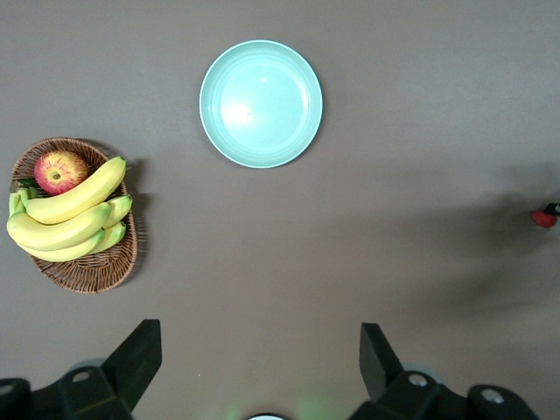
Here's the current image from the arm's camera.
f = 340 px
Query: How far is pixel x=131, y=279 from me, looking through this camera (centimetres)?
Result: About 64.7 cm.
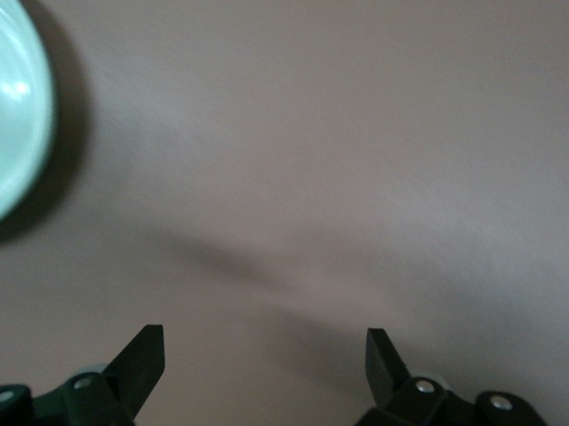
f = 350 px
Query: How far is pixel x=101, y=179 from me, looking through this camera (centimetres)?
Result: About 24.2 cm.
